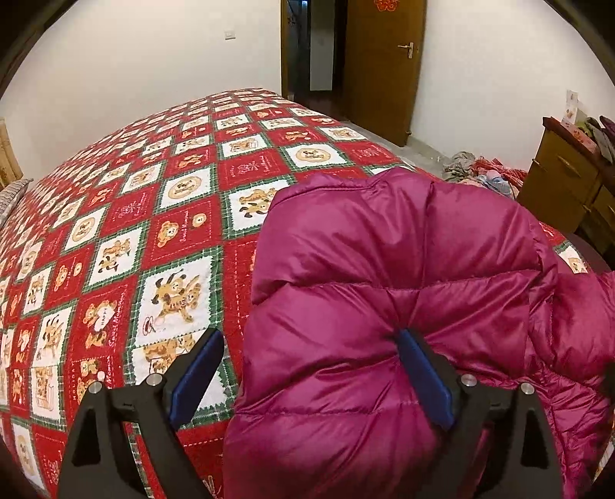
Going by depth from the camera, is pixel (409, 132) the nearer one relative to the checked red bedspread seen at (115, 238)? Nope
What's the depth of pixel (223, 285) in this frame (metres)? About 0.162 m
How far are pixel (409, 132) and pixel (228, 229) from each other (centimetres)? About 197.2 cm
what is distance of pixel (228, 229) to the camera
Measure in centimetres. About 19.8 cm
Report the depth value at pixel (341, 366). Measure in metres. About 0.096 m
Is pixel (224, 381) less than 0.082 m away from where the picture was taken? Nope
